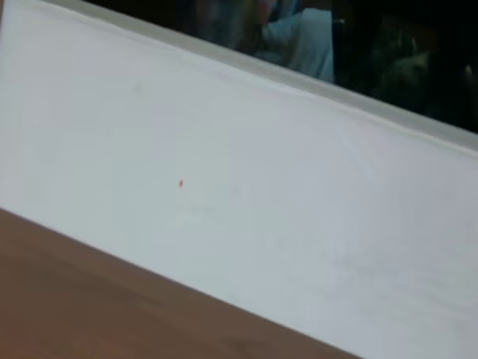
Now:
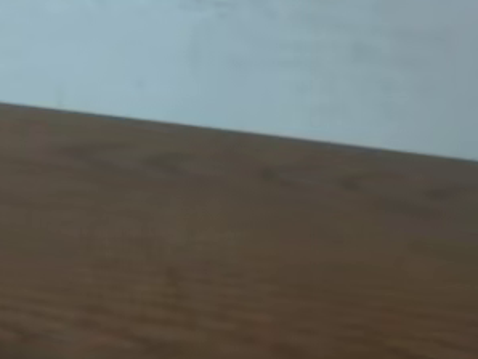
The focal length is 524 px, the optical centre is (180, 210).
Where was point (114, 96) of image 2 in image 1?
[272, 306]
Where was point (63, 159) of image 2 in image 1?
[229, 349]
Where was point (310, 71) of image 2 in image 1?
[421, 329]
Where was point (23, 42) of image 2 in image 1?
[222, 258]
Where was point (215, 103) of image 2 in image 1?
[343, 331]
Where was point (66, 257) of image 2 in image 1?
out of view
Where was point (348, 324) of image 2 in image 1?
out of view
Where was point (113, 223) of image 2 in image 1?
out of view
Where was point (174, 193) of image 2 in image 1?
out of view
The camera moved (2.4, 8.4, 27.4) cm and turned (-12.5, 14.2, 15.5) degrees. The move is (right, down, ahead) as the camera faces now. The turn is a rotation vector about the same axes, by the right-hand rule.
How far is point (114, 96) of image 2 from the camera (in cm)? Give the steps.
Same point in image 1: (272, 306)
Lens distortion: small
Without the rotation = (272, 306) rotated by (12.5, -14.2, -15.5) degrees = (148, 181)
Disparity in y = 181 − 96 = 85 px
Pixels from centre = 181 − 210 = -29 px
Depth = (focal length × move down − pixels from centre × move ahead) / disparity = (524 × 8.4 − (-29) × 27.4) / 85 = (4401.6 − (-794.6)) / 85 = 5196.2 / 85 = 61.1 cm
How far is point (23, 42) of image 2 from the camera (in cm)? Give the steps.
Same point in image 1: (222, 258)
Lens distortion: small
Without the rotation = (222, 258) rotated by (12.5, -14.2, -15.5) degrees = (88, 149)
Disparity in y = 149 − 42 = 107 px
Pixels from centre = 149 − 210 = -61 px
Depth = (focal length × move down − pixels from centre × move ahead) / disparity = (524 × 8.4 − (-61) × 27.4) / 107 = (4401.6 − (-1671.4)) / 107 = 6073 / 107 = 56.8 cm
